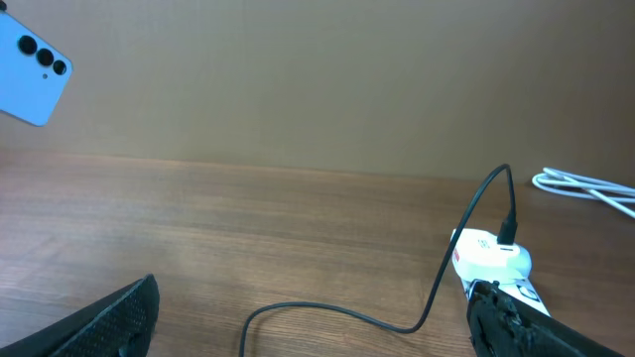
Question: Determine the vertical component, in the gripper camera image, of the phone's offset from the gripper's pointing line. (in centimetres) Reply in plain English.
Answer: Looks like 4.3 cm up.

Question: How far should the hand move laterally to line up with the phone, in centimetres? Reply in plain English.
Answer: 23.7 cm left.

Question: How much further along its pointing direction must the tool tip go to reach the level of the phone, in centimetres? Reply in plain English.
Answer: About 21.1 cm.

